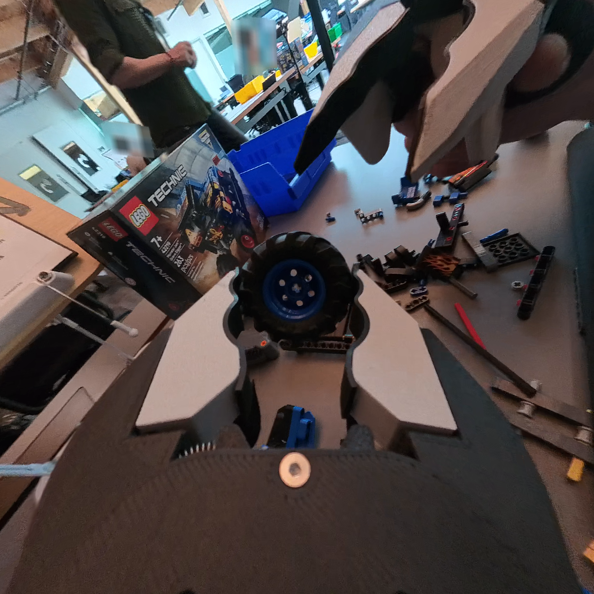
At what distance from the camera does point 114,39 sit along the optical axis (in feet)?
3.542

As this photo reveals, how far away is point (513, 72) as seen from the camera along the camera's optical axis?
0.090 meters

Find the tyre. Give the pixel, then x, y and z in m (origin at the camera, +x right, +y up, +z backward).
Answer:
[297, 286], at (0.000, 0.005, -0.122)

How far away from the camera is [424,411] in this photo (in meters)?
0.064

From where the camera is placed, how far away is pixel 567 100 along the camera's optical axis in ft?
0.477

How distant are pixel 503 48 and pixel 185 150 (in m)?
0.339

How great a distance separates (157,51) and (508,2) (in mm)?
1743

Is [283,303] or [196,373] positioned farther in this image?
[283,303]

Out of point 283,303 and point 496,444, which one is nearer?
point 496,444

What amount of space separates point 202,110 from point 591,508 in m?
1.861

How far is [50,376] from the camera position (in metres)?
1.099

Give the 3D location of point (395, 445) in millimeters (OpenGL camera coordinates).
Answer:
(25, -38, -64)

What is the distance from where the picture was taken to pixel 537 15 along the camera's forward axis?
0.269 feet

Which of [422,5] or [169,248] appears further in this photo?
[169,248]

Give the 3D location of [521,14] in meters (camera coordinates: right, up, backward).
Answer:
(0.074, 0.093, -0.082)

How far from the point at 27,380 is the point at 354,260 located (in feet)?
4.793

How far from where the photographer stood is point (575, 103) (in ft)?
0.487

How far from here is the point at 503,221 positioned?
0.247 meters
